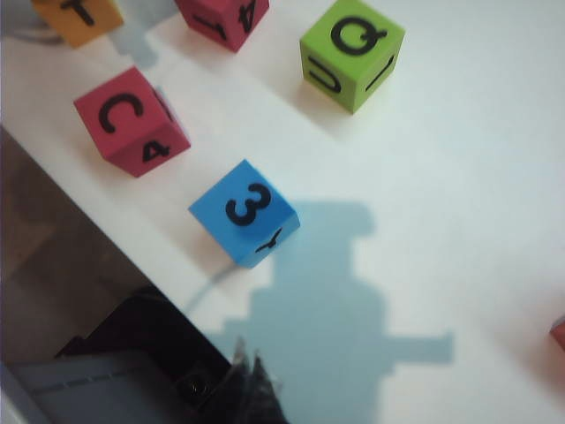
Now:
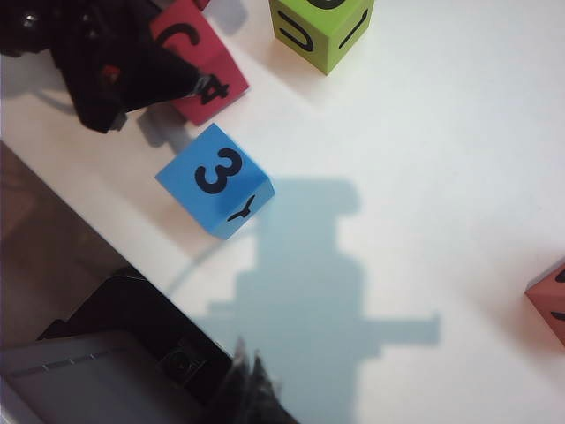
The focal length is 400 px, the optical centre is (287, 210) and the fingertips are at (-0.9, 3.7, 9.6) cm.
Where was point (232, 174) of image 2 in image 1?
[261, 208]
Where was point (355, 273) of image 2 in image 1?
[372, 296]
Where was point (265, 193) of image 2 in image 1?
[291, 227]
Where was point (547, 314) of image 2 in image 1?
out of view
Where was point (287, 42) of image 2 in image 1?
[315, 84]
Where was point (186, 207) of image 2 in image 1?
[216, 237]
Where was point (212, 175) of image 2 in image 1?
[242, 208]
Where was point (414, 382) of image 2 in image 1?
[428, 405]
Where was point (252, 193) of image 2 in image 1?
[279, 227]
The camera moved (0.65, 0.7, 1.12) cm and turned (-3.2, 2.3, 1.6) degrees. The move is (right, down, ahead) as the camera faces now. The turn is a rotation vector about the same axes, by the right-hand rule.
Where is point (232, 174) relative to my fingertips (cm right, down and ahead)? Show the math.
In image 1: (261, 208)
Lens distortion: small
Without the rotation = (261, 208) rotated by (3.2, -2.3, -1.6) degrees = (244, 187)
Disparity in y = 187 - 174 = 13 px
Pixels from centre = 187 - 210 = -23 px
Depth = (focal length · move down - pixels from centre · move ahead) / disparity = (400 · 0.7 - (-23) · 1.12) / 13 = (280 - (-25.76)) / 13 = 305.76 / 13 = 23.5 cm
Right of the camera = (x - centre x) · depth / focal length = (232 - 287) · 23.5 / 400 = -3.2 cm
Down from the camera = (y - centre y) · depth / focal length = (174 - 210) · 23.5 / 400 = -2.1 cm
Offset = (right, down, depth) - fingertips = (-3.2, -2.1, 23.5) - (-0.9, 3.7, 9.6) = (-2.3, -5.8, 13.9) cm
Would closing now pinch that exact spot? no
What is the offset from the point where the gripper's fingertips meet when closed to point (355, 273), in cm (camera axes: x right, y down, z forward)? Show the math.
In image 1: (372, 296)
Lens distortion: small
Without the rotation = (372, 296) rotated by (3.2, -2.3, -1.6) degrees = (357, 270)
Disparity in y = 270 - 273 = -3 px, too small to triangulate
Depth by eye ≈ 28.2 cm
Right of the camera = (x - centre x) · depth / focal length = (355 - 287) · 28.2 / 400 = 4.8 cm
Down from the camera = (y - centre y) · depth / focal length = (273 - 210) · 28.2 / 400 = 4.4 cm
Offset = (right, down, depth) - fingertips = (4.8, 4.4, 28.2) - (-0.9, 3.7, 9.6) = (5.7, 0.7, 18.6) cm
Would closing now pinch that exact spot? no
